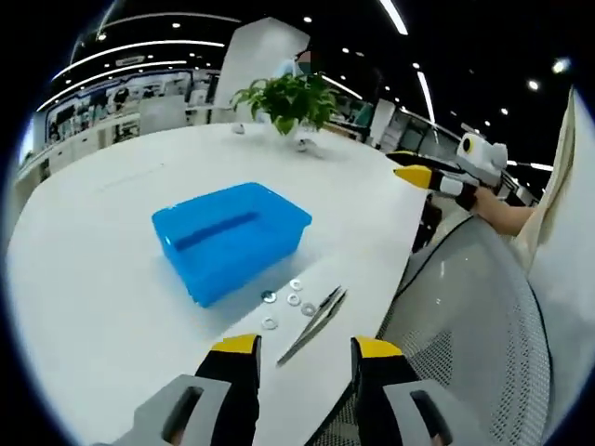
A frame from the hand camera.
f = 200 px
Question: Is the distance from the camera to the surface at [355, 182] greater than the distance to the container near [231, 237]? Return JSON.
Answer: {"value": true}

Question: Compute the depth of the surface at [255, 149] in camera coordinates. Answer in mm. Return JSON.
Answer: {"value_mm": 615}

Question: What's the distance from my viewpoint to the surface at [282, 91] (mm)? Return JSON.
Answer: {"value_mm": 521}

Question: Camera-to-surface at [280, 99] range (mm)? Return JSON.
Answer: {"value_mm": 545}

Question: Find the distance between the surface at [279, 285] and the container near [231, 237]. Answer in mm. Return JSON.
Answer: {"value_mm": 99}

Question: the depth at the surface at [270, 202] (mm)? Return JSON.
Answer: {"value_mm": 284}

